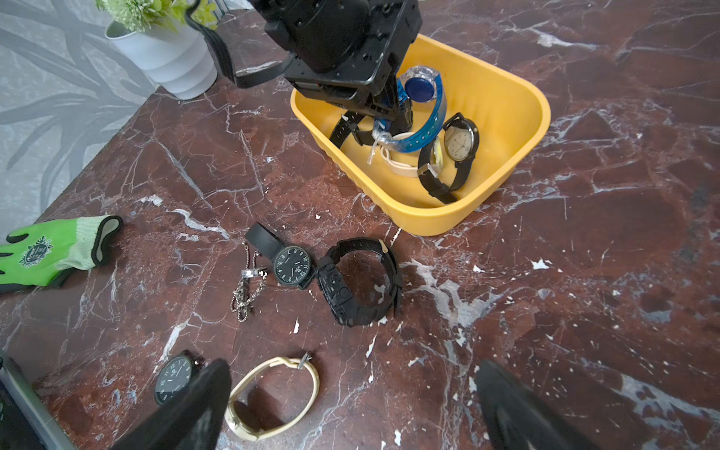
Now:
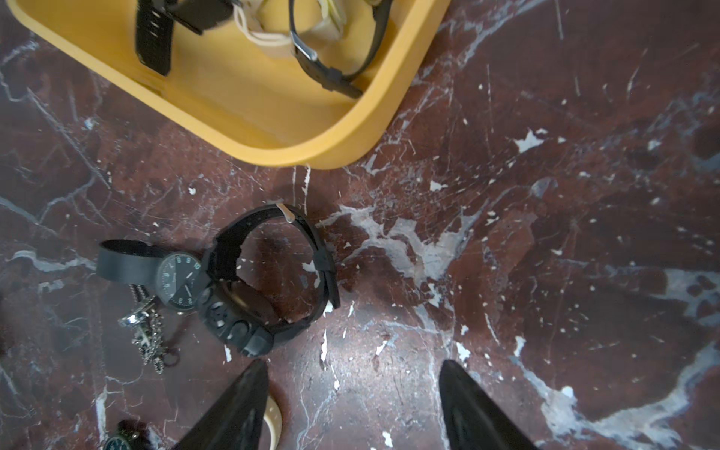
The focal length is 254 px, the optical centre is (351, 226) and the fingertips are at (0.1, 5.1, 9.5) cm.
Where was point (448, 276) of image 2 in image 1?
[473, 328]
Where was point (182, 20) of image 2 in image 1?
[357, 135]
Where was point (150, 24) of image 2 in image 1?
[338, 130]
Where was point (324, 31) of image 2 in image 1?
[436, 167]
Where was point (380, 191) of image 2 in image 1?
[440, 260]
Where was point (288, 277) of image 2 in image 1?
[361, 290]
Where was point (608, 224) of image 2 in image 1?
[585, 331]
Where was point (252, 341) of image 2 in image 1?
[349, 302]
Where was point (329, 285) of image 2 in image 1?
[399, 297]
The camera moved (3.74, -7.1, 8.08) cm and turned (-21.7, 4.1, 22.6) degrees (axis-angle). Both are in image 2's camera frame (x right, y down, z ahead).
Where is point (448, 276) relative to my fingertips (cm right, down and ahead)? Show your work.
Same point in image 1: (473, 328)
Lens distortion: small
With the camera's turn undone = (473, 328) rotated by (21.7, -4.1, -22.6) degrees = (457, 181)
Disparity in y = 181 - 276 = -95 px
Pixels from centre = 181 - 226 = -45 px
Depth = (focal length · move down - pixels from centre · move ahead) / disparity = (254 · (-7.1) - (-45) · 8.08) / (-95) = (-1803.4 - (-363.6)) / (-95) = -1439.8 / (-95) = 15.2 cm
Right of the camera ≈ 5.8 cm
Down from the camera ≈ 2.8 cm
From the fingertips = (right, down, depth) - fingertips = (5.8, 2.8, 15.2) - (0.1, 5.1, 9.5) = (5.7, -2.3, 5.7) cm
Between the fingers? no
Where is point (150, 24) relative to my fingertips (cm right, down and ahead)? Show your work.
Same point in image 1: (338, 130)
Lens distortion: small, but non-square pixels can throw off triangulation
Depth by eye ≈ 17.3 cm
Right of the camera ≈ -13.7 cm
Down from the camera ≈ -12.9 cm
From the fingertips = (right, down, depth) - fingertips = (-13.7, -12.9, 17.3) - (0.1, 5.1, 9.5) = (-13.8, -18.0, 7.8) cm
Between the fingers? no
